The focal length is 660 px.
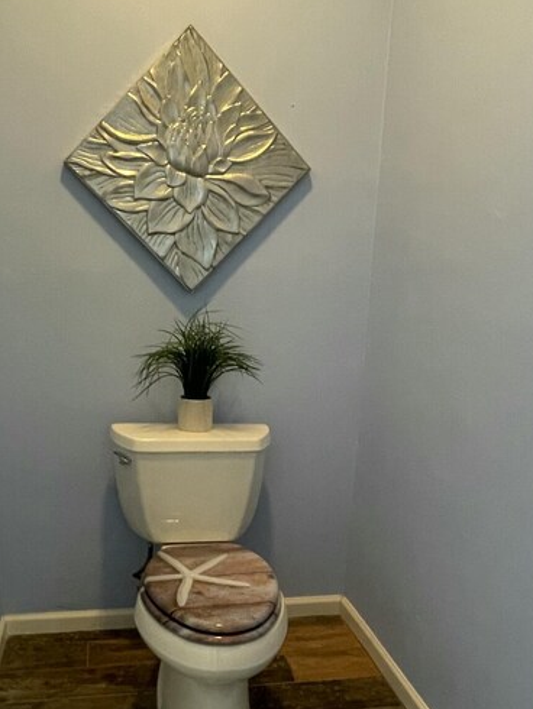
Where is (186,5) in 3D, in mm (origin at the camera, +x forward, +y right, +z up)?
(1910, -224, 923)

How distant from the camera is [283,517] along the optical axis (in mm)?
2183

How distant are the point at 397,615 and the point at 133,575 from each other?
822mm

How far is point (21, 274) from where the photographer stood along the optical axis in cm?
189

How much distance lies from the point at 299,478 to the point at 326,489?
11cm

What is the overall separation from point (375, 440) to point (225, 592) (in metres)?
0.79

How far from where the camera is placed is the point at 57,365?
1.94 meters

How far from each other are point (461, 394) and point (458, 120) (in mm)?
637

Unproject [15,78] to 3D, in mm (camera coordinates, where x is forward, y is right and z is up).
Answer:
(1825, -674, 725)

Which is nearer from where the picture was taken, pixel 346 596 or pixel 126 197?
pixel 126 197

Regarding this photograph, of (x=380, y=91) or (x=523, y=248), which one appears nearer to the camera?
(x=523, y=248)

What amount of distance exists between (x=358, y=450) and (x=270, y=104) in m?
1.08

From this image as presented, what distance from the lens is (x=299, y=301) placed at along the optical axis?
2102 mm

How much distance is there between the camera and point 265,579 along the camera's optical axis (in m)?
1.56

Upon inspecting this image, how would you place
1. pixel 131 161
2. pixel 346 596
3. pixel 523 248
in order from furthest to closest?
pixel 346 596 > pixel 131 161 > pixel 523 248

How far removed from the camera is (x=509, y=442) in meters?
1.43

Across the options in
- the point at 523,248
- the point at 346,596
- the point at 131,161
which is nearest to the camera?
the point at 523,248

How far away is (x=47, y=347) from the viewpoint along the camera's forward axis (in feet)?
6.32

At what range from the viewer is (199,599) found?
145cm

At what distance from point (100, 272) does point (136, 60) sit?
22.4 inches

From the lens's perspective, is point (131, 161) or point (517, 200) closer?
point (517, 200)

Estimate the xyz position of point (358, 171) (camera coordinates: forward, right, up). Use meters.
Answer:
(2.10, 0.27, 0.53)

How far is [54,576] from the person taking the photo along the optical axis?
2.01 m
